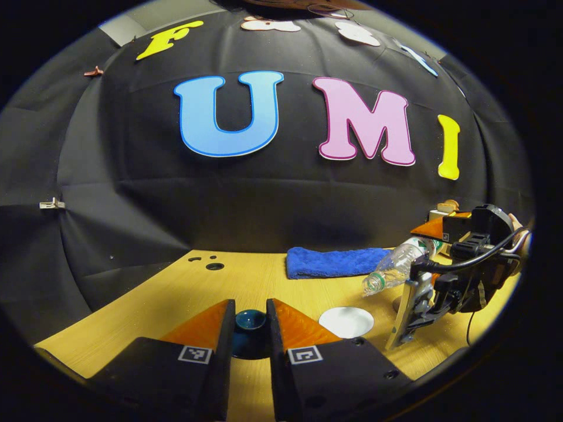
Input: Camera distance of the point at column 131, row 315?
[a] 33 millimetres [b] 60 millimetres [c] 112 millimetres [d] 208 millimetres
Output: d
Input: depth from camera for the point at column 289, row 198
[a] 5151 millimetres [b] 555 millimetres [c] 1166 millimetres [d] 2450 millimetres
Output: b
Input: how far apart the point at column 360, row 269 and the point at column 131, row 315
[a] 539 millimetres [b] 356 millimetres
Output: a
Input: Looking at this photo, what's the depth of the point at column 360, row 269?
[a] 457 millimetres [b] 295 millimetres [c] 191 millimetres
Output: a
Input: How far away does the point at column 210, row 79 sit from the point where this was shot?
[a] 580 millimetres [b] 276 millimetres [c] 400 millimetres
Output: c
